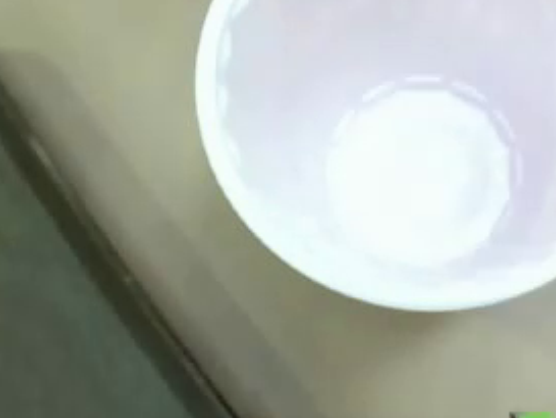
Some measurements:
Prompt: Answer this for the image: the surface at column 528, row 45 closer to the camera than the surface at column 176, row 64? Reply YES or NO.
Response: YES

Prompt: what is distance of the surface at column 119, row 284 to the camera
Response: Looking through the camera, the surface at column 119, row 284 is about 23.3 cm away.

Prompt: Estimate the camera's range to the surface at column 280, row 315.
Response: Along the camera's viewing axis, the surface at column 280, row 315 is 24.4 cm out.

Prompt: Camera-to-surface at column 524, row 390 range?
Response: The surface at column 524, row 390 sits 22.8 cm from the camera.

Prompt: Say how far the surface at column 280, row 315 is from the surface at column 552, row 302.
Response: The real-world distance between the surface at column 280, row 315 and the surface at column 552, row 302 is approximately 9.0 cm.

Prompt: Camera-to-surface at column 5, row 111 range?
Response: The distance from the camera to the surface at column 5, row 111 is 24.5 cm.

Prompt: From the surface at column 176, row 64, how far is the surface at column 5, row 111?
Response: The actual distance between the surface at column 176, row 64 and the surface at column 5, row 111 is close to 6.4 cm.

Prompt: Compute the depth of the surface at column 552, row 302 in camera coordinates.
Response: The surface at column 552, row 302 lies at roughly 23.0 cm from the camera.

